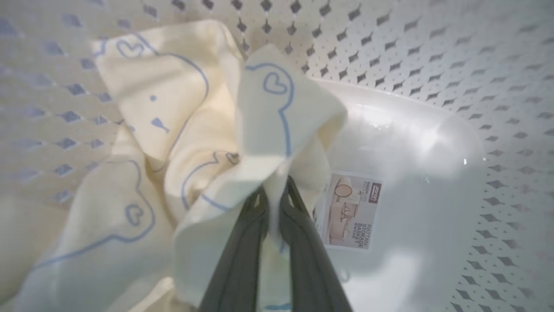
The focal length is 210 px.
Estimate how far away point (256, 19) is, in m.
0.107
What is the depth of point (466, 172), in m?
0.132
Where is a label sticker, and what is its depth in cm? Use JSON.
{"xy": [347, 207], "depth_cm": 17.0}
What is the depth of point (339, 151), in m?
0.162
